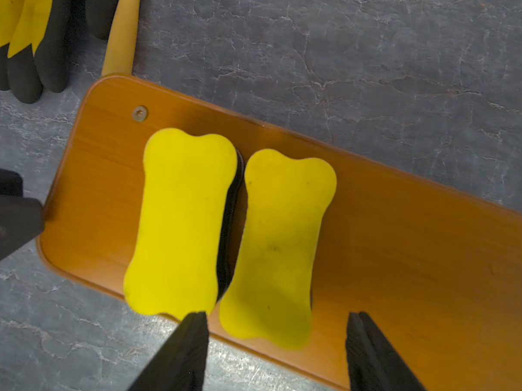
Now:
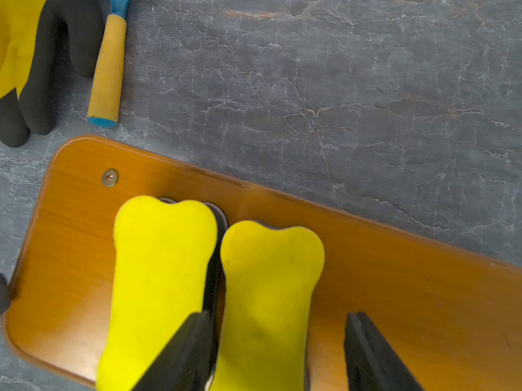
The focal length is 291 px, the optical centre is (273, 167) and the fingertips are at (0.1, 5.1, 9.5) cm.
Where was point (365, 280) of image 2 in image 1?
[369, 213]
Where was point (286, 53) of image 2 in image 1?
[296, 26]
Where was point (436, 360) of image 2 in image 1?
[428, 284]
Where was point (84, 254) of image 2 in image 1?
[114, 181]
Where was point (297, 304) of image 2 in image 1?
[309, 223]
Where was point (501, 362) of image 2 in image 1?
[485, 288]
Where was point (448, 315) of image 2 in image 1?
[441, 246]
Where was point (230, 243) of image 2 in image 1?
[253, 167]
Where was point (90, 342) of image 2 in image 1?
[119, 259]
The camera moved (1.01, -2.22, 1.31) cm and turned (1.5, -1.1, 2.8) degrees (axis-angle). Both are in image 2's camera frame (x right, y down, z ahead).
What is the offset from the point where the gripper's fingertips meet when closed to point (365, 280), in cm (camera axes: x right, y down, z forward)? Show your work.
Same point in image 1: (369, 213)
Lens distortion: small
Without the rotation = (369, 213) rotated by (-1.5, 1.1, -2.8) degrees = (378, 216)
Shift in y = 216 - 280 = -64 px
Pixels from centre = 216 - 167 = 49 px
Depth = (focal length * move down - pixels from centre * move ahead) / shift = (291 * (-2.22) - 49 * 1.31) / (-64) = (-646.02 - 64.19) / (-64) = -710.21 / (-64) = 11.1 cm
Right of the camera ≈ 3.5 cm
Down from the camera ≈ 4.1 cm
From the fingertips = (right, down, depth) - fingertips = (3.5, 4.1, 11.1) - (0.1, 5.1, 9.5) = (3.4, -1.0, 1.6) cm
If I closed now, would that point be between the fingertips? no
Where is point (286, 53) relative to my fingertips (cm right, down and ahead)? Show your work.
Same point in image 1: (296, 26)
Lens distortion: small, but non-square pixels can throw off triangulation
Depth ≈ 28.3 cm
Right of the camera ≈ 1.3 cm
Down from the camera ≈ -10.3 cm
From the fingertips = (right, down, depth) - fingertips = (1.3, -10.3, 28.3) - (0.1, 5.1, 9.5) = (1.2, -15.4, 18.8) cm
If I closed now, would that point be between the fingertips? no
